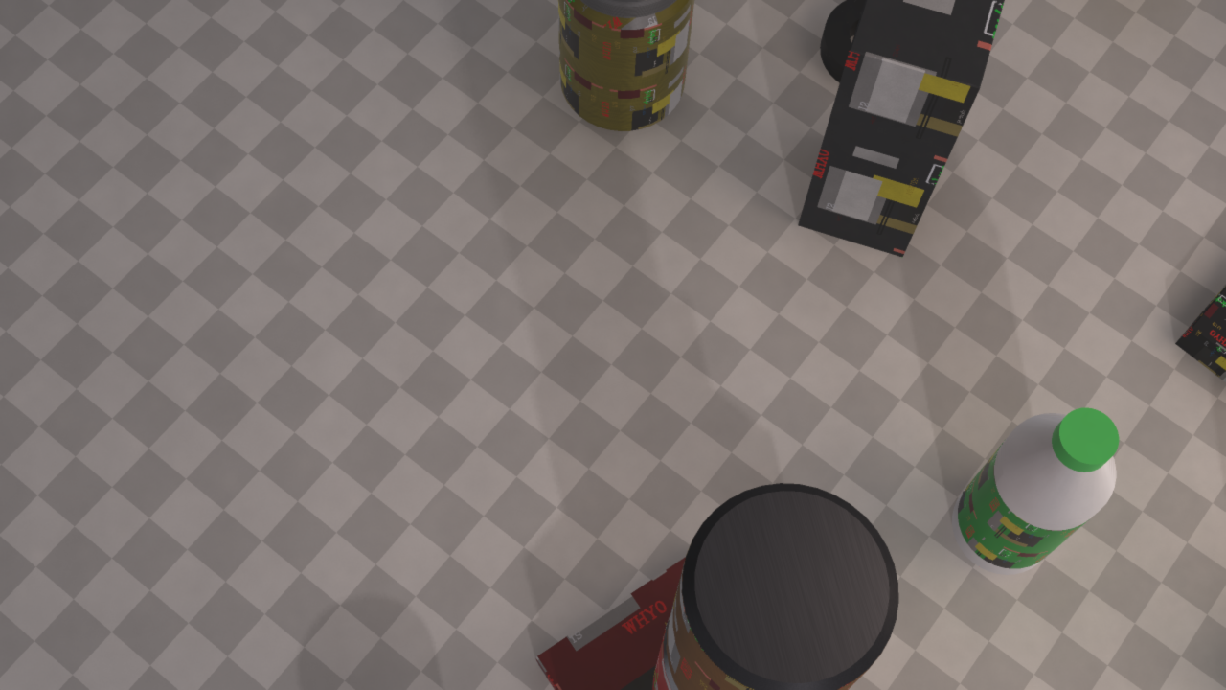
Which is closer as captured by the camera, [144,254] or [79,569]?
[79,569]

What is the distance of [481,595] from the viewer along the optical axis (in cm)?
88.1

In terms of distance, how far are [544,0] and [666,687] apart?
0.573 metres

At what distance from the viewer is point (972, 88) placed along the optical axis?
0.783 metres

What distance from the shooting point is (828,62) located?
1015 millimetres

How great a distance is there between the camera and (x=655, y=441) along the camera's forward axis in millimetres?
920

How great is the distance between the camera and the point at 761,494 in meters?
0.517

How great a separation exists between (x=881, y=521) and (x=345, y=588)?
323 mm

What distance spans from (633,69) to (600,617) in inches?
13.20

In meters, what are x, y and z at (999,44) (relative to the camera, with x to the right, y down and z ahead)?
(0.268, -0.208, 1.034)

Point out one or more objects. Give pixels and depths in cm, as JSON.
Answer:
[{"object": "can", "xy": [782, 595], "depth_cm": 50.3}]

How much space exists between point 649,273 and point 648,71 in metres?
0.128

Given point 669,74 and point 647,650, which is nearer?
point 647,650

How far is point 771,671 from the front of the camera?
1.618ft

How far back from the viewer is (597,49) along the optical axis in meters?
0.913

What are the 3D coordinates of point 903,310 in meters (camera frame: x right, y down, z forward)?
(0.186, -0.022, 0.956)

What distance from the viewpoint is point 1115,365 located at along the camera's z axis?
94.5cm

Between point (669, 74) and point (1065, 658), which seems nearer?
point (1065, 658)
